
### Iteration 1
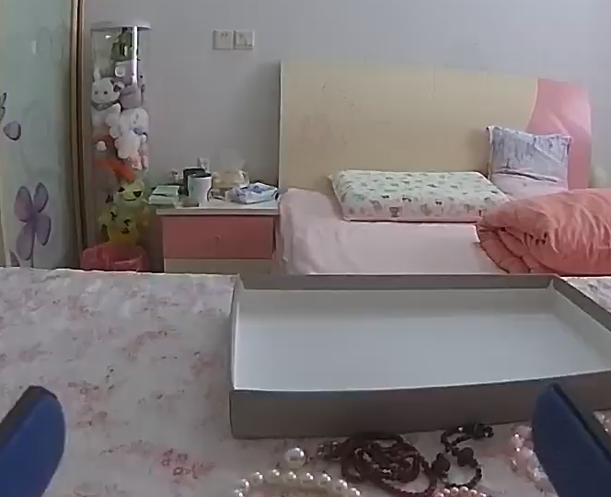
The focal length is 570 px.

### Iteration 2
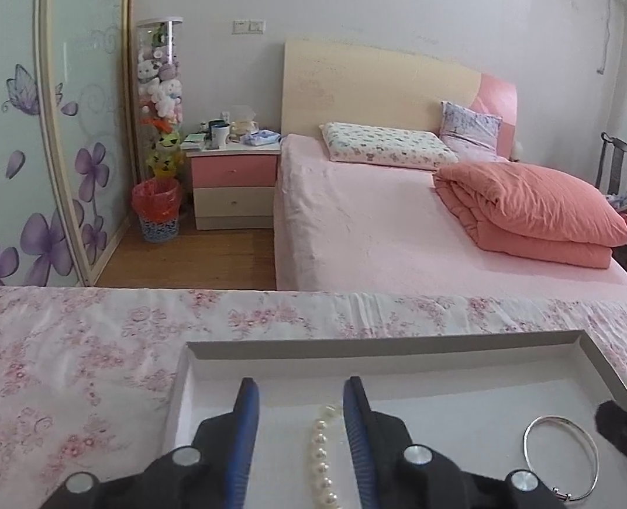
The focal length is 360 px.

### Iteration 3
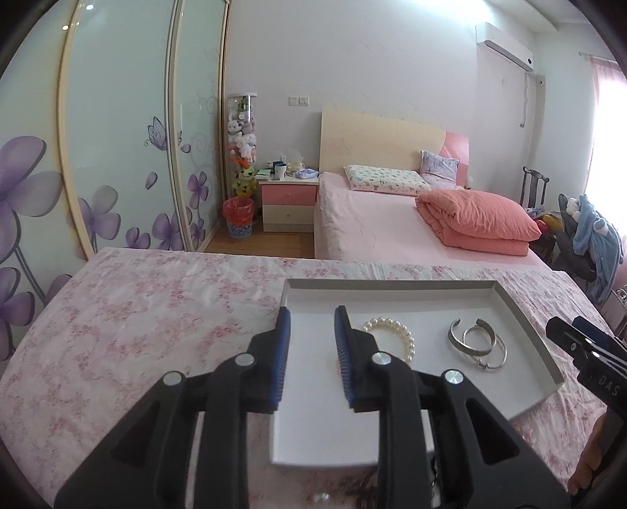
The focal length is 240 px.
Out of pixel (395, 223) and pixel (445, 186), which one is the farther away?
pixel (445, 186)
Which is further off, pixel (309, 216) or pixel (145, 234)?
pixel (309, 216)
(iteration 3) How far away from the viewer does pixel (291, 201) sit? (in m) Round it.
1.9 m
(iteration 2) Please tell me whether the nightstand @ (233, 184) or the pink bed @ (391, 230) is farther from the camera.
the nightstand
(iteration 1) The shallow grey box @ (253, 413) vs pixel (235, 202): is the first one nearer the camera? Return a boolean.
true
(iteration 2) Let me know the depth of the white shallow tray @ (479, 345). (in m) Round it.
0.2 m
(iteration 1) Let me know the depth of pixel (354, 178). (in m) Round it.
2.2 m
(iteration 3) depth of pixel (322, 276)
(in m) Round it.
0.3 m
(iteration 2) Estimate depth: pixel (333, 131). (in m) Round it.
1.7 m
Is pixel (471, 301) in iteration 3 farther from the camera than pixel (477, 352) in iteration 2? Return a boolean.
true
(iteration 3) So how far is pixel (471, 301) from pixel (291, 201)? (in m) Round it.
1.7 m
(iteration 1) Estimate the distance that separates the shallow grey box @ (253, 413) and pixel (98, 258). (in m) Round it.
1.9 m
